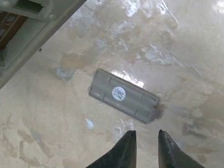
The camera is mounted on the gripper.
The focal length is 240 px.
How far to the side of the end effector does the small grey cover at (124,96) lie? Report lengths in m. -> left by 0.018m
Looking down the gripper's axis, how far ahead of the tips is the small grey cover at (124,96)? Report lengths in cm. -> 4.6cm
